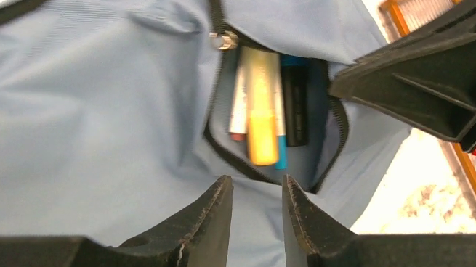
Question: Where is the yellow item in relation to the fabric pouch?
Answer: Inside the open pouch

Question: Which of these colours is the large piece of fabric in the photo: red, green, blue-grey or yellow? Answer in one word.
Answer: Blue-grey

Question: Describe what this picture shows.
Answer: A blue-grey fabric pouch or bag is partly unzipped, showing a yellow item and several slim coloured items inside, with dark gripper parts at the edges of the view.

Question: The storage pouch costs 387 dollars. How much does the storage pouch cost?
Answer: 387 dollars

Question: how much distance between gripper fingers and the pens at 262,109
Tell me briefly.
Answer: 11.7 cm, roughly.

